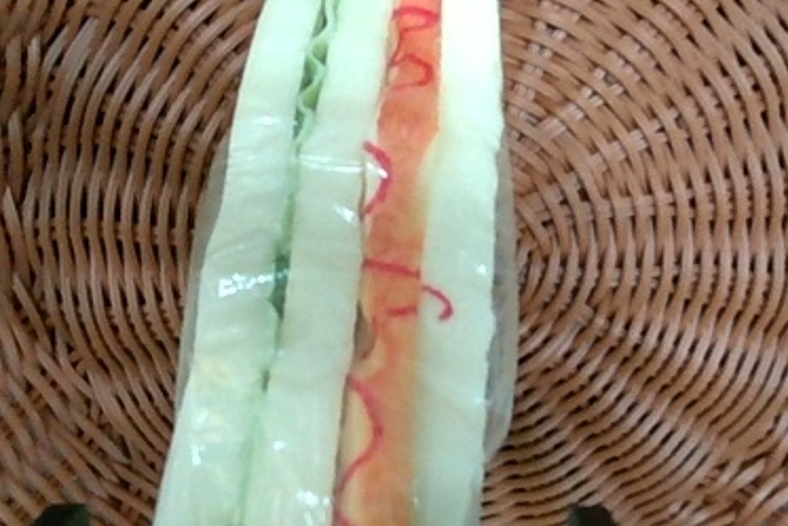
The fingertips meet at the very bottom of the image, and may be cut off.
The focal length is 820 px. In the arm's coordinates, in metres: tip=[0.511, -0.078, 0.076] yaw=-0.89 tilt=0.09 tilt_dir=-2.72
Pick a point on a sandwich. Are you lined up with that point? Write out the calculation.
Sandwich: pixel (347, 374)
Spot straight below the gripper: (335, 520)
Gap right in the picture: about 0.005 m
Gap up in the picture: about 0.041 m
Picture right, in the arm's axes = (cos(yaw), sin(yaw)) = (cos(-0.89), sin(-0.89)) = (0.629, -0.777)
Picture up, in the arm's axes = (-sin(yaw), cos(yaw)) = (0.777, 0.629)
Move = gap right * picture right + gap up * picture up = 0.005 * (0.629, -0.777) + 0.041 * (0.777, 0.629) = (0.035, 0.022) m
Goal = tip + move = (0.511, -0.078) + (0.035, 0.022) = (0.546, -0.056) m
Length of the move = sqrt(0.035^2 + 0.022^2) = 0.041 m
Lined up (within 0.02 m)? 0.041 >= 0.02, so no
